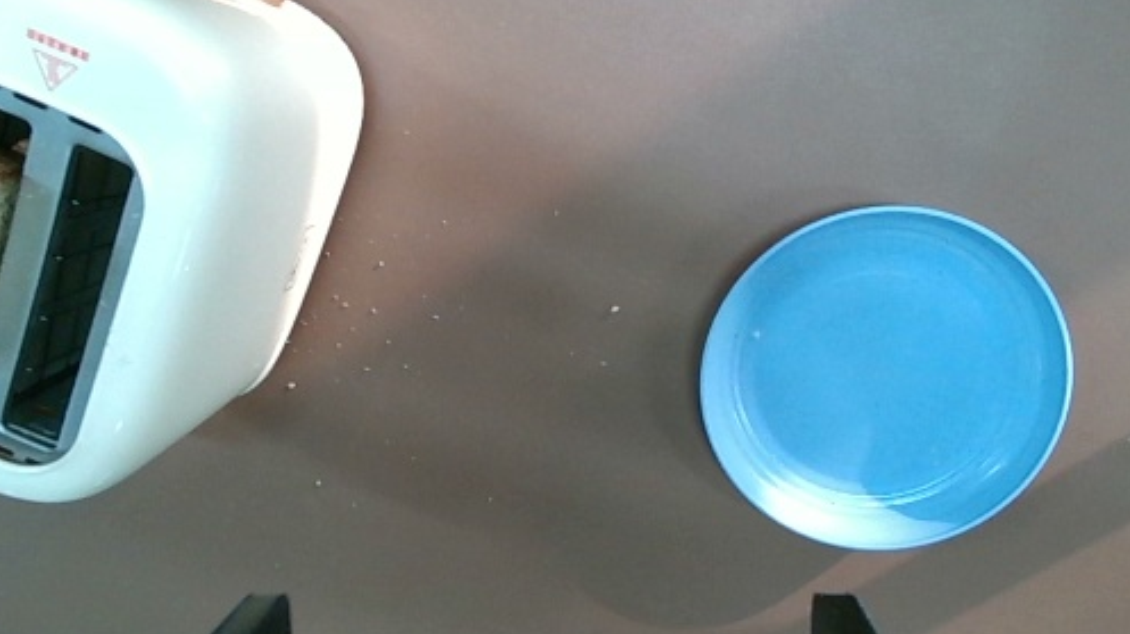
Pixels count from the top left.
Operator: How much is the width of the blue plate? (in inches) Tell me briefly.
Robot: I'd estimate 7.9 in.
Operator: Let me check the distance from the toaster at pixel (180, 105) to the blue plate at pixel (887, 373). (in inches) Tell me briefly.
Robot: 14.9 in
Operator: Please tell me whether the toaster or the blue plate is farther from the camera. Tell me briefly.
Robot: The blue plate is the more distant one.
